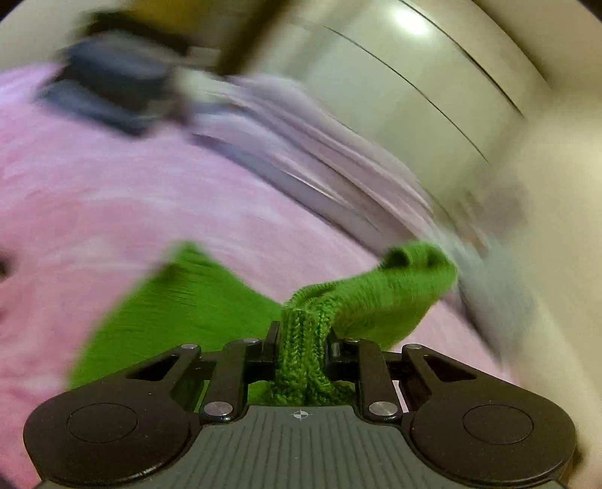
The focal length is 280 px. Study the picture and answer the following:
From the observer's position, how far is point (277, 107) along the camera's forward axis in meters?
0.66

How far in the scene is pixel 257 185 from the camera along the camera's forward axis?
69.0 cm

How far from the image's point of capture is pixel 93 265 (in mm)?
231

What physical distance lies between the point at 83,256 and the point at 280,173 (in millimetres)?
564

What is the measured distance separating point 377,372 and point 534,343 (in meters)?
1.21

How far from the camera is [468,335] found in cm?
82.2

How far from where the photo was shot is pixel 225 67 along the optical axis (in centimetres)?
241.8

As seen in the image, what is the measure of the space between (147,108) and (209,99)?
21.0 centimetres

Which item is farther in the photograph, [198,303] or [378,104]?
[378,104]

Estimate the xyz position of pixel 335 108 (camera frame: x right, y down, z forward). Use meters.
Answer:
(0.240, -1.129, 1.851)

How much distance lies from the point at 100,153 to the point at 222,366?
0.51 metres

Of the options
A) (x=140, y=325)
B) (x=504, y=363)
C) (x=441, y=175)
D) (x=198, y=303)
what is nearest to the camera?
(x=140, y=325)

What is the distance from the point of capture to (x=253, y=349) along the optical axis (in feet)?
0.31

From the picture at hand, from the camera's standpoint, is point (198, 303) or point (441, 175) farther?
point (441, 175)

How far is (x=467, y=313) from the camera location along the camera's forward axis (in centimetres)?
90.3

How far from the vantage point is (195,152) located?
62.5 cm

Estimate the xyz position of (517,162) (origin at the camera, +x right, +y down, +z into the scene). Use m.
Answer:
(1.638, -0.755, 1.575)

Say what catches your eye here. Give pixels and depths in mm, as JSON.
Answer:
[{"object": "green knit sweater", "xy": [304, 361], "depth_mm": 95}]
